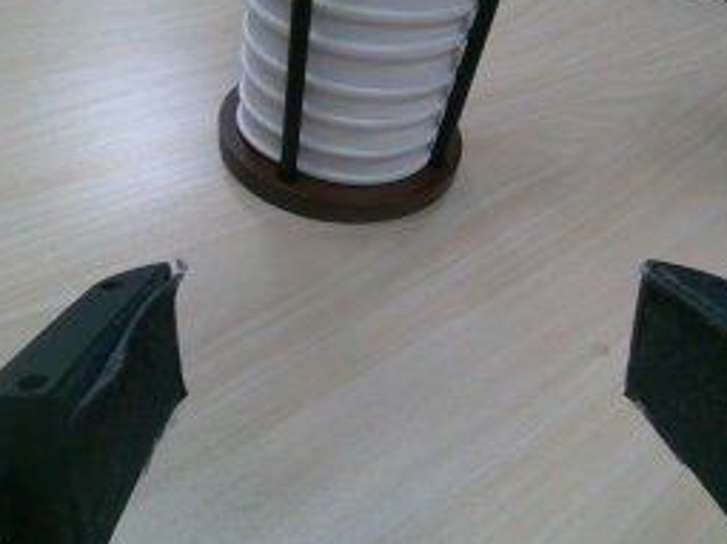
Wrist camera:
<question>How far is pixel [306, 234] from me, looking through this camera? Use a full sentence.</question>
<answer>In camera coordinates, pixel [306, 234] has a depth of 239 millimetres.</answer>
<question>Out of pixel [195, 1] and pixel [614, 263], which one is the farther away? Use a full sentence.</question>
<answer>In terms of distance to the camera, between pixel [195, 1] and pixel [614, 263] the larger belongs to pixel [195, 1].</answer>
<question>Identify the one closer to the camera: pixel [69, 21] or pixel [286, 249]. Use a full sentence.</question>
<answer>In the comparison between pixel [69, 21] and pixel [286, 249], the closer to the camera is pixel [286, 249].</answer>
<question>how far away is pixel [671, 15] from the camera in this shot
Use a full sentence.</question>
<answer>The distance from the camera to pixel [671, 15] is 460 millimetres.</answer>
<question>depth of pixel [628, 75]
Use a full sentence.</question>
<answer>From the viewpoint of this photo, pixel [628, 75] is 380 millimetres away.</answer>
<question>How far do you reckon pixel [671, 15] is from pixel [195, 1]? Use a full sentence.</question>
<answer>The distance of pixel [671, 15] from pixel [195, 1] is about 345 millimetres.</answer>
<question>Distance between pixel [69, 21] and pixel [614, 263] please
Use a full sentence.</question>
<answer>Measured point to point, pixel [69, 21] and pixel [614, 263] are 297 millimetres apart.</answer>
